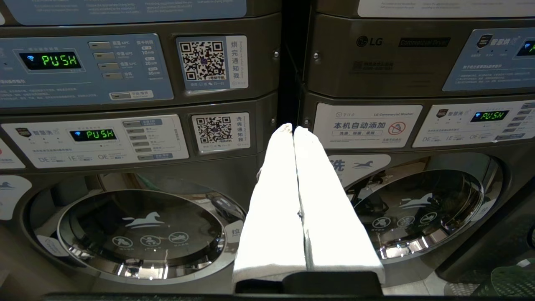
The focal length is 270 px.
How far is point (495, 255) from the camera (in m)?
1.044
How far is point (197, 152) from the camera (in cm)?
54.0
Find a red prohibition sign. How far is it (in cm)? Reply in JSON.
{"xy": [398, 126], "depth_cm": 53.3}
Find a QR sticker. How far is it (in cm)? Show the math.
Position in the image: (203, 53)
Endpoints: (183, 61), (224, 59)
Apparent span = sqrt((224 - 183)^2 + (61 - 59)^2) = 41 px
Real span ≈ 6.2 cm
Depth = focal length * real span / apparent span = 270 * 6.2 / 41 = 40.8 cm
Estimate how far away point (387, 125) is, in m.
0.530
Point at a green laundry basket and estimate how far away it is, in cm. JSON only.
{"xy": [511, 281], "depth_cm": 102.6}
